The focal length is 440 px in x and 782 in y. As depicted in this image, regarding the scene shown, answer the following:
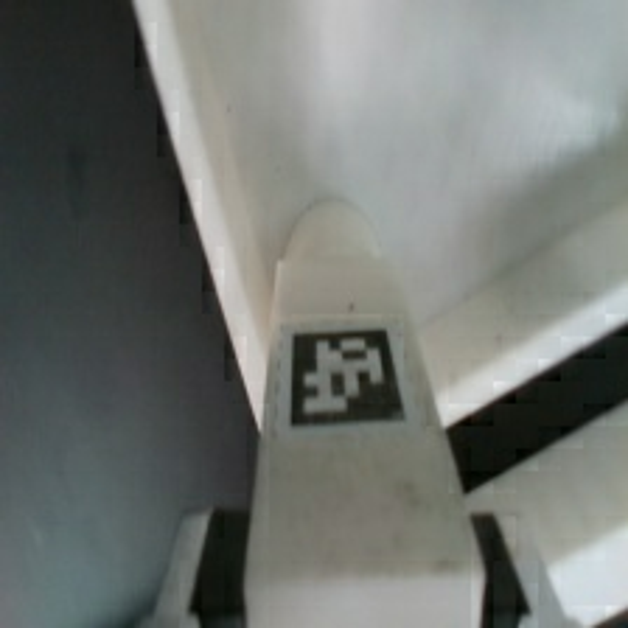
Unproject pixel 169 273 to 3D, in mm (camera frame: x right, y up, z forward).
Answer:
(-49, 7, 145)

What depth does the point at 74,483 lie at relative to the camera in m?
0.163

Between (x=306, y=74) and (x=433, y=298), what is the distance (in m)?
0.058

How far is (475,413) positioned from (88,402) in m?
0.137

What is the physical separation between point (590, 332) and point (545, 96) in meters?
0.041

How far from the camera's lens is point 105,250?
0.470ft

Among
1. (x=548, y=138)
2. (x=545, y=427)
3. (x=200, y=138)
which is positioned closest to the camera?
(x=200, y=138)

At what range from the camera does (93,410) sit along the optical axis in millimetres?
156

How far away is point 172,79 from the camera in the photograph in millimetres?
106

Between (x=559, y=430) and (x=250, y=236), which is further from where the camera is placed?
(x=559, y=430)

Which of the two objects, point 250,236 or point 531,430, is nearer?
point 250,236

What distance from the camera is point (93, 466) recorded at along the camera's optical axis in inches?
6.37

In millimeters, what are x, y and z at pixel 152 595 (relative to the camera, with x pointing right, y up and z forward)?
(-66, -64, 176)

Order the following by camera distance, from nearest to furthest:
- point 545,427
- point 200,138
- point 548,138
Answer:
point 200,138, point 548,138, point 545,427

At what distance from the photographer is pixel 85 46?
129 millimetres

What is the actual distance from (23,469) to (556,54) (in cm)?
19.4

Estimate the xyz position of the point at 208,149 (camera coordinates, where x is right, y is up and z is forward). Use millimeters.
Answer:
(-29, 24, 119)

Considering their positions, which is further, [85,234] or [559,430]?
[559,430]

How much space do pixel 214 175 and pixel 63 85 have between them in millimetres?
52

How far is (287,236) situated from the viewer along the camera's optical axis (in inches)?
5.54

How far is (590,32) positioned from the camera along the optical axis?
0.130 m

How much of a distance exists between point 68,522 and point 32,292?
0.053 metres

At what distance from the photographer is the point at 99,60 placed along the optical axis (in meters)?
0.130
